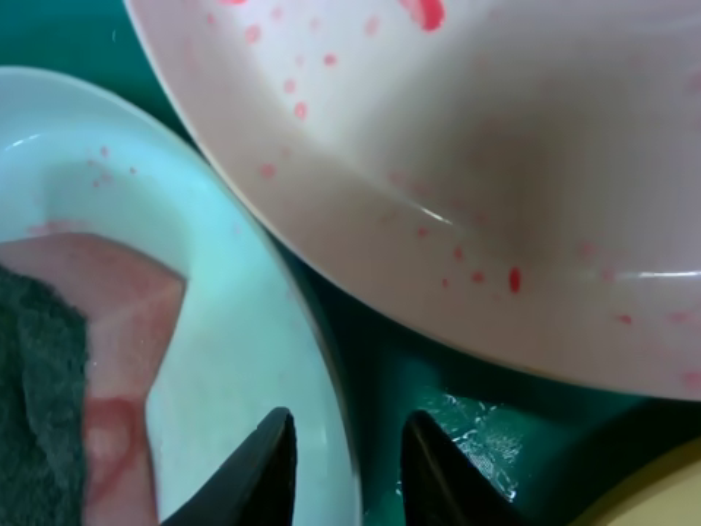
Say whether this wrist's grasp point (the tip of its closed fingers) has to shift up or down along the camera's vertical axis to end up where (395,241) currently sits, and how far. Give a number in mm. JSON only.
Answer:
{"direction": "up", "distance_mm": 39}

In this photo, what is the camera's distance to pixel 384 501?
0.123 metres

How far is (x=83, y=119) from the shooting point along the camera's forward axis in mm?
122

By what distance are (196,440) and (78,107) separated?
3.78 inches

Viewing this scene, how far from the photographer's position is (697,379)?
0.073 m

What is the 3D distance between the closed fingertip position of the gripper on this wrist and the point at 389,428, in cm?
2.6

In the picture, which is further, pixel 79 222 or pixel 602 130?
pixel 79 222

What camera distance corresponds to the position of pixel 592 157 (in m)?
0.086

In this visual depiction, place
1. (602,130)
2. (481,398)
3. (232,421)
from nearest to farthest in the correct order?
(602,130), (481,398), (232,421)

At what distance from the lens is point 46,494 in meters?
0.120

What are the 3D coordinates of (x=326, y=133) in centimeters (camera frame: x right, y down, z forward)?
(-0.5, -2.7, 9.9)

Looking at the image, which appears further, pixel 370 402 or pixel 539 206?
pixel 370 402

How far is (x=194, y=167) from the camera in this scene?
4.47 inches

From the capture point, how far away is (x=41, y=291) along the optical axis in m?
0.104

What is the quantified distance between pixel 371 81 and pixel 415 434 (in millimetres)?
67

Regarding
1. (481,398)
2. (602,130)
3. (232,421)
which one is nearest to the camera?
(602,130)

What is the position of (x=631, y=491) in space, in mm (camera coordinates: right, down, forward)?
(55, 45, 93)

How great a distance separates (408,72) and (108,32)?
3.36 inches

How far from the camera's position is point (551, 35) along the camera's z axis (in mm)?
83

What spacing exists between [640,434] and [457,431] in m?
0.038

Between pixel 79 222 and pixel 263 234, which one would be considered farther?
pixel 79 222

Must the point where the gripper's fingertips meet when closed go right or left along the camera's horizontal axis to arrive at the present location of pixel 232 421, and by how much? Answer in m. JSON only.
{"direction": "left", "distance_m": 0.031}

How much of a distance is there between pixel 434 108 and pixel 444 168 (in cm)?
1.2

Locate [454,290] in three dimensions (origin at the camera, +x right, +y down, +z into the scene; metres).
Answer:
(0.020, 0.005, 0.092)

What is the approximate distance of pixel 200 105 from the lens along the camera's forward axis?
0.090 m

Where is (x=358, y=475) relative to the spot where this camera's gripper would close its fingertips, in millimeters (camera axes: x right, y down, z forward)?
(3, 18, 22)
